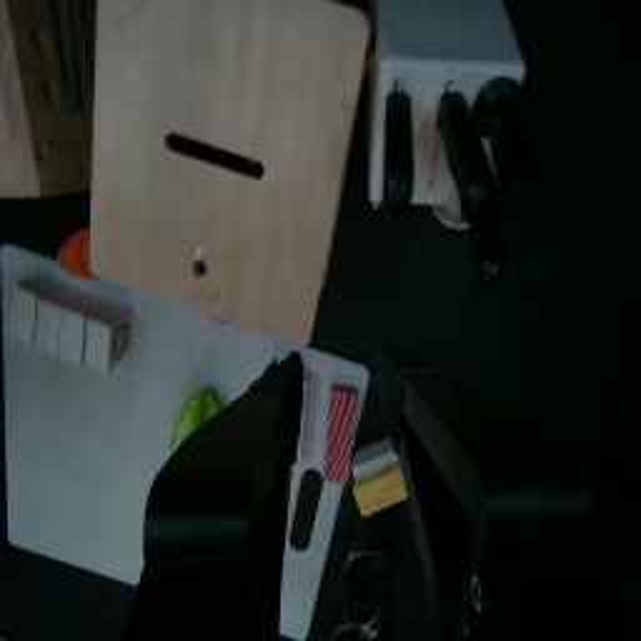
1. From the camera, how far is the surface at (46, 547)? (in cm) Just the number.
42.4
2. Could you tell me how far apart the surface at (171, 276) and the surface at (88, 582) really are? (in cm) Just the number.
35.0
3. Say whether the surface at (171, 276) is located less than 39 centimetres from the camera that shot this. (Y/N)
Y
